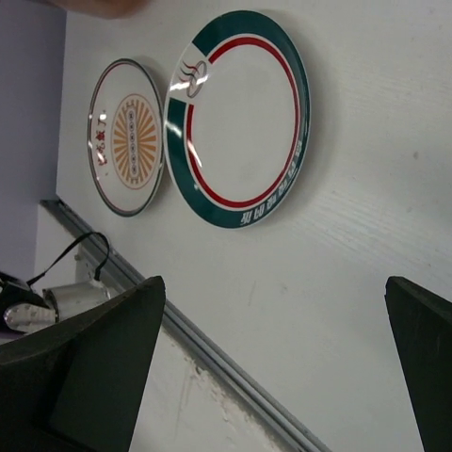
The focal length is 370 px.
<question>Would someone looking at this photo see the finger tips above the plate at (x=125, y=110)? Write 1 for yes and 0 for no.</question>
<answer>0</answer>
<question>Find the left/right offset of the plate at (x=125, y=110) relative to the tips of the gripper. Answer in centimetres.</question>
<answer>19.8 centimetres to the left</answer>
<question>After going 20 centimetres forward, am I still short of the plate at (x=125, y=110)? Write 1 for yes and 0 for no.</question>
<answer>1</answer>
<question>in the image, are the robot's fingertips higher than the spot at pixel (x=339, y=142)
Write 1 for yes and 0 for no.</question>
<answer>0</answer>
